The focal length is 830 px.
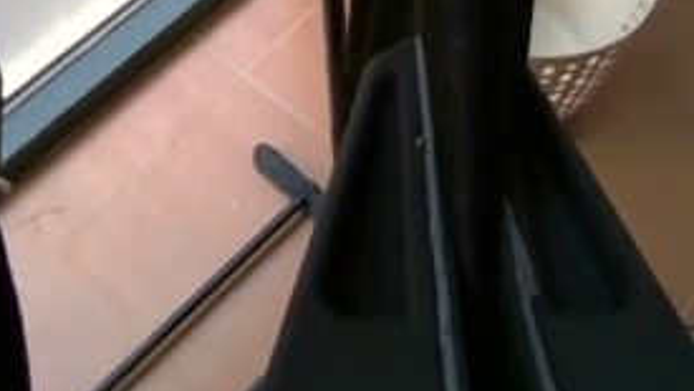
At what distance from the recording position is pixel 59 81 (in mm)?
1394

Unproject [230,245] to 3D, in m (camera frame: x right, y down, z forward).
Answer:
(-0.181, 0.075, 1.311)

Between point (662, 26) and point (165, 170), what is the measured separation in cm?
93.8

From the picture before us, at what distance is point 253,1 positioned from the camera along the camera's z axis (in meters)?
1.51

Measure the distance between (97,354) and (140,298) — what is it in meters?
0.10

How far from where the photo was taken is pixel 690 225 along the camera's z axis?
1317 millimetres

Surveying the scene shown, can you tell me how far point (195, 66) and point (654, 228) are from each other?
0.83m

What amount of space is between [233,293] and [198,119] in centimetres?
31.8

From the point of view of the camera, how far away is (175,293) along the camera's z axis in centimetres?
128.1

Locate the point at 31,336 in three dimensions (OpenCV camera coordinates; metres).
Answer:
(-0.468, 0.206, 1.263)

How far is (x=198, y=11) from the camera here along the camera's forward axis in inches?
58.04

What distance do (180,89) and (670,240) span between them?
0.86 metres

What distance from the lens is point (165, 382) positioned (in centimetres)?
122.6

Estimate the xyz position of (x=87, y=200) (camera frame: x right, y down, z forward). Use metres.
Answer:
(-0.419, 0.004, 1.348)

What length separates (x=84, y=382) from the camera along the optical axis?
1232 mm

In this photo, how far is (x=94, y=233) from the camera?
1.32 m

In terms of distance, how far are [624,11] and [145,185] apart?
0.83 metres

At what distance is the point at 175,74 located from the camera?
144.7 centimetres
